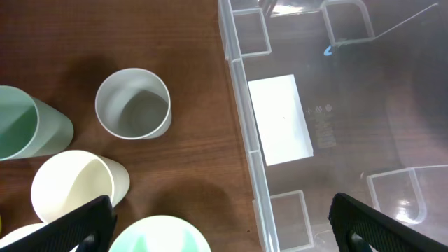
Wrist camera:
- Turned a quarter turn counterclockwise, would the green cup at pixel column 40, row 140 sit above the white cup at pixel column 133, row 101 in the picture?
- No.
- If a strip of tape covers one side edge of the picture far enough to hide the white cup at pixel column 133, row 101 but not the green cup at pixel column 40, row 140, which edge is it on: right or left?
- Right.
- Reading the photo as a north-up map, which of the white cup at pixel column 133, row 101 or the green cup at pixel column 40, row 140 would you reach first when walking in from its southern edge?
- The green cup.
